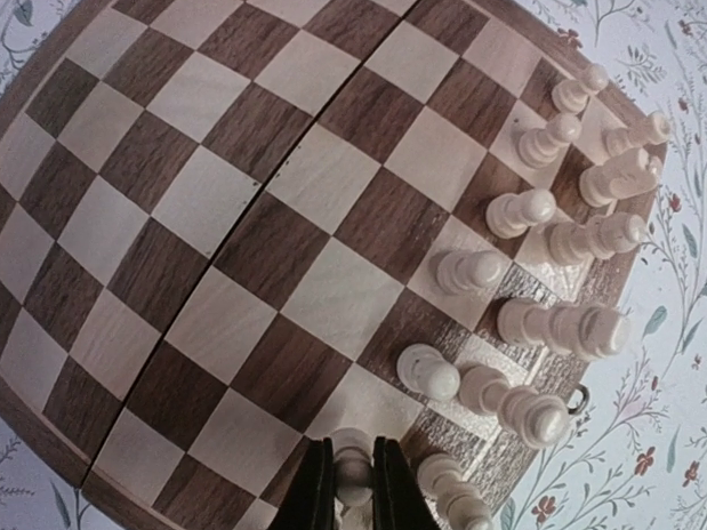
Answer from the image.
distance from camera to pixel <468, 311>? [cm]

13.2 cm

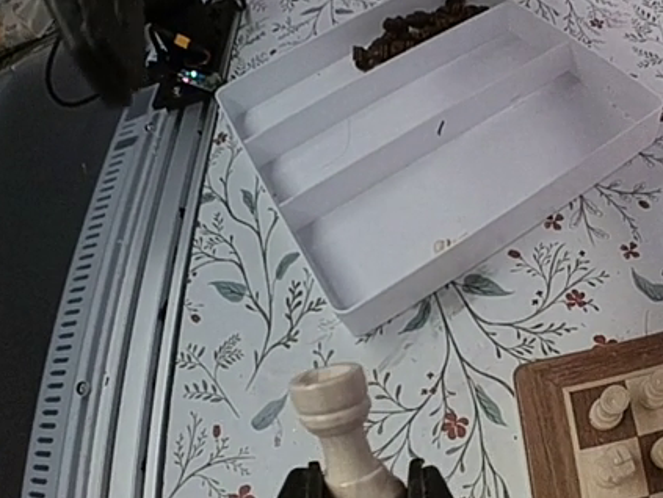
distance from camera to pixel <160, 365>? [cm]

36.0 cm

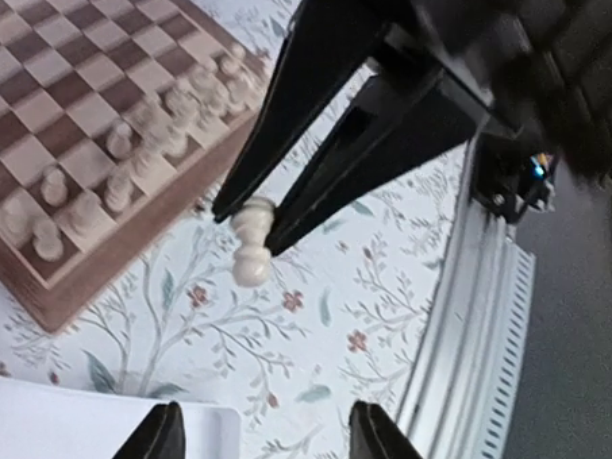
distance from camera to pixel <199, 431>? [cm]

27.7 cm

